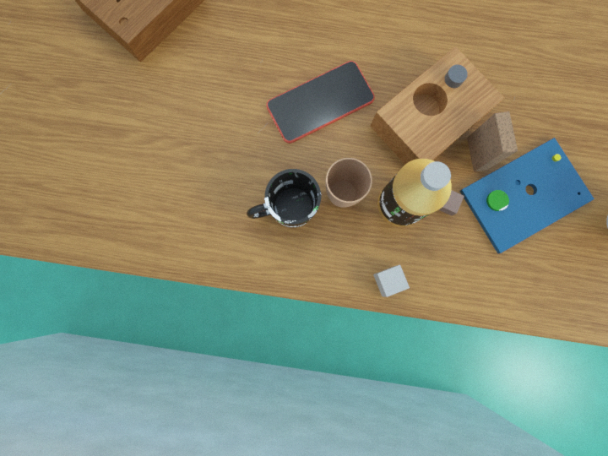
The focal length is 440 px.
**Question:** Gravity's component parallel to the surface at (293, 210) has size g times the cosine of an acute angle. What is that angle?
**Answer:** 90 degrees

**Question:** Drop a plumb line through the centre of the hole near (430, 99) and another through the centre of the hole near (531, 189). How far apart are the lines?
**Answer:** 0.20 m

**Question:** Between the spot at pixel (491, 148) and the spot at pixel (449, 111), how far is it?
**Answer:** 0.08 m

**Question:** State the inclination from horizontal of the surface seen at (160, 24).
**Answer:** 90 degrees

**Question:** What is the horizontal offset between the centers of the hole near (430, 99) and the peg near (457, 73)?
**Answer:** 0.05 m

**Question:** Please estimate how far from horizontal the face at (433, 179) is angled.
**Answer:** 0 degrees

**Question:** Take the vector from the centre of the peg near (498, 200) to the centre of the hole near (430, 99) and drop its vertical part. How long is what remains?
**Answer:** 0.17 m

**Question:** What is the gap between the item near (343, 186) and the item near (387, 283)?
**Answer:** 0.10 m

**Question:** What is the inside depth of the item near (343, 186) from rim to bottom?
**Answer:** 0.08 m

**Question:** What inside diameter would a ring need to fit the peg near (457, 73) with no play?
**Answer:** 0.03 m

